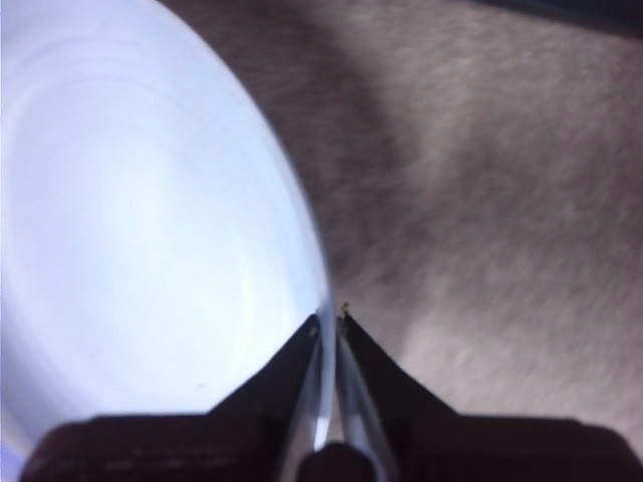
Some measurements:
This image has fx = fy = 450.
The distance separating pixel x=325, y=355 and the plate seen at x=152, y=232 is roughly 8.1 centimeters.
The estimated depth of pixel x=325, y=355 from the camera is 12.1 centimeters.
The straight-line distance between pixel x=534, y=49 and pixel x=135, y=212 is 13.4 centimeters.
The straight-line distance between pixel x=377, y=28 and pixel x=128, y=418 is 10.7 centimeters.
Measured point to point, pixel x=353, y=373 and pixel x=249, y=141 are 7.8 centimeters apart.
